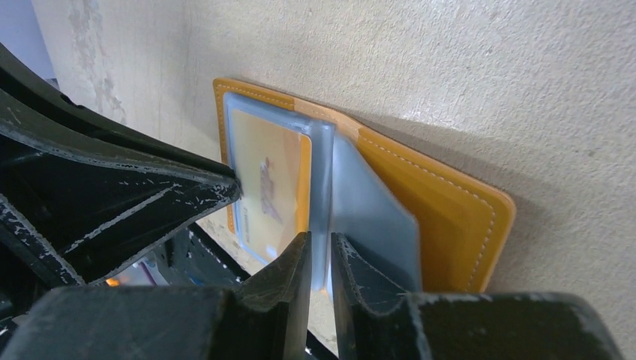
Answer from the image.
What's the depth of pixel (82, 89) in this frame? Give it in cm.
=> It's roughly 38.7 cm from the lens.
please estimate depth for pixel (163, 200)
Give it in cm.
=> That's 14.9 cm.
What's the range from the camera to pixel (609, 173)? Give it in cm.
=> That's 8.1 cm.
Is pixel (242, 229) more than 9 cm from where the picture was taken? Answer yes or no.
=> Yes
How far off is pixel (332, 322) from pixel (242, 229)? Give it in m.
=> Roughly 0.077 m in a straight line.
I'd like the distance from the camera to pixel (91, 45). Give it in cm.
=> The camera is 31.3 cm from pixel (91, 45).
